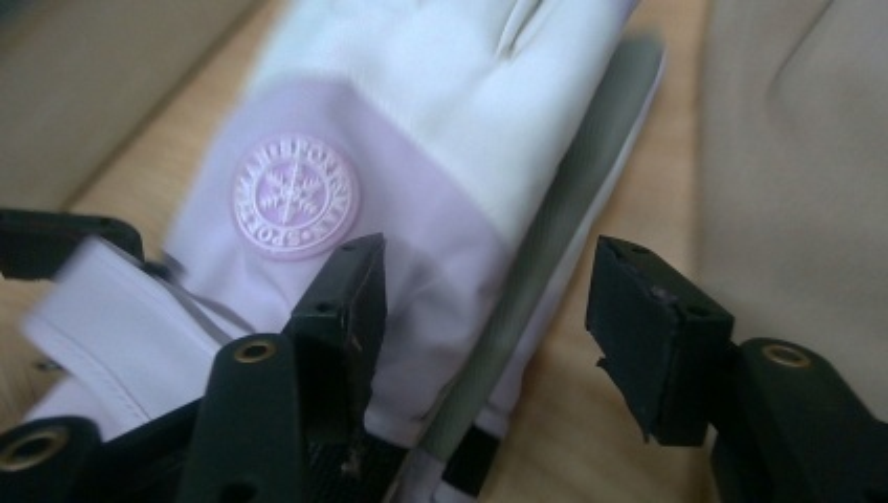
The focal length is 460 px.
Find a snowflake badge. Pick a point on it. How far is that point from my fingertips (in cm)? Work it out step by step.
Where the fingertips would meet: at (479, 277), depth ≈ 11.2 cm
Snowflake badge: at (292, 170), depth ≈ 11.7 cm
Forward = object depth - fingertip depth = 11.7 - 11.2 = 0.5 cm
Right of the fingertips ≈ -4.8 cm
Down from the fingertips ≈ -2.7 cm
Distance = √(forward² + right² + down²) = √(0.5² + (-4.8)² + (-2.7)²) = 5.5 cm
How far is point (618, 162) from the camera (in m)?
0.158
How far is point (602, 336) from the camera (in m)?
0.094
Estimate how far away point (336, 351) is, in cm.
7.0
